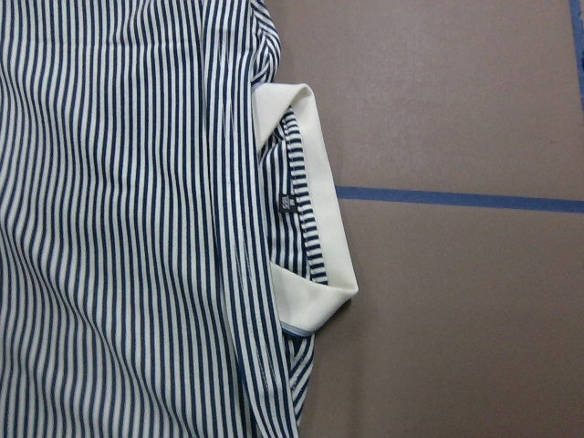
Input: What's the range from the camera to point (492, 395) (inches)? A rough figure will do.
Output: Seen from the camera, point (492, 395) lies at a depth of 11 inches.
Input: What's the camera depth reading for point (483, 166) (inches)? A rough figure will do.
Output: The camera is separated from point (483, 166) by 13 inches.
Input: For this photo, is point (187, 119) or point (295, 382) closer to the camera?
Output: For point (187, 119) versus point (295, 382), closer to the camera is point (295, 382).
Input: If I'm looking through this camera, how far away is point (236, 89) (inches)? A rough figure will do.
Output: Point (236, 89) lies at roughly 13 inches from the camera.
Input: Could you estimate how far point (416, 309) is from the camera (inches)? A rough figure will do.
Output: The depth of point (416, 309) is 12 inches.
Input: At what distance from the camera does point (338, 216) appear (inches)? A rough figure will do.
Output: The distance between the lens and point (338, 216) is 12 inches.
